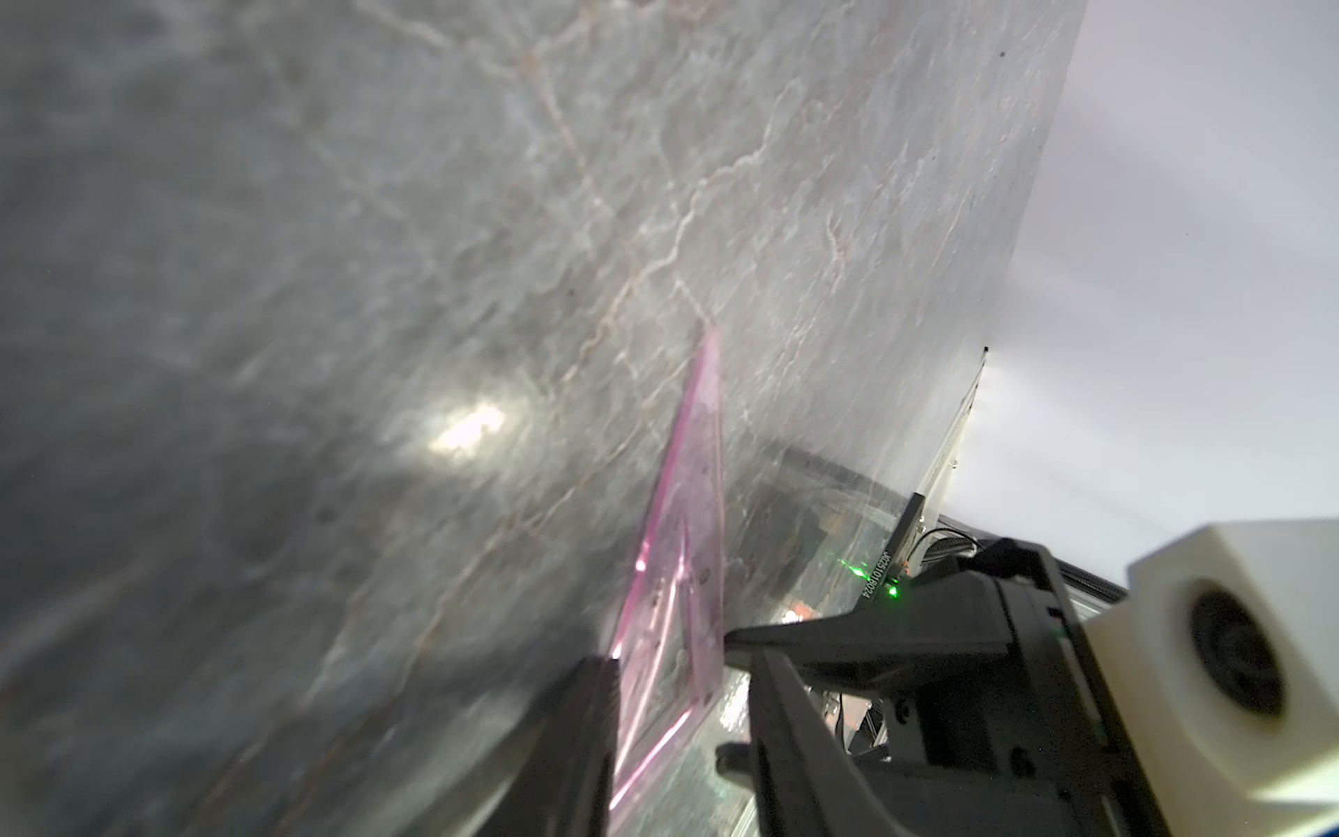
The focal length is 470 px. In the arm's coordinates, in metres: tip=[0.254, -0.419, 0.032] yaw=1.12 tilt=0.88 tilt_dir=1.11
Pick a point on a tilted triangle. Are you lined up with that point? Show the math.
Tilted triangle: pixel (689, 522)
Where the gripper would land if lowered vertically: (628, 641)
Offset right in the image ≈ 0.020 m
Offset up in the image ≈ 0.019 m
Image right, in the arm's axes = (cos(yaw), sin(yaw)) = (cos(1.12), sin(1.12)) = (0.436, 0.900)
Image up, in the arm's axes = (-sin(yaw), cos(yaw)) = (-0.900, 0.436)
Move = offset right × image right + offset up × image up = 0.020 × (0.436, 0.900) + 0.019 × (-0.900, 0.436) = (-0.008, 0.026) m
New position = tip + move = (0.254, -0.419) + (-0.008, 0.026) = (0.246, -0.393) m
Length of the move = √((-0.008)² + 0.026²) = 0.027 m
Lined up (within 0.02 m)? 0.027 ≥ 0.02, so no
